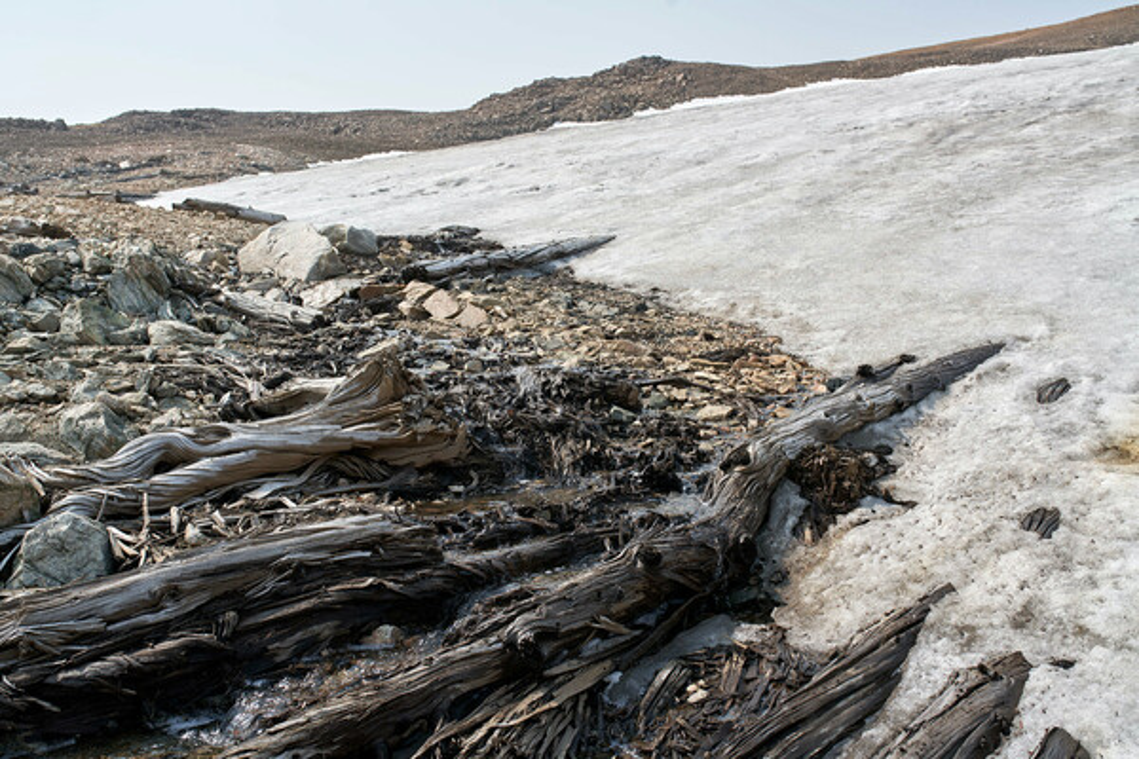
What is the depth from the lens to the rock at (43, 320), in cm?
671.9
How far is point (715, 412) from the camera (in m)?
6.305
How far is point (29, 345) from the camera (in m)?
6.154
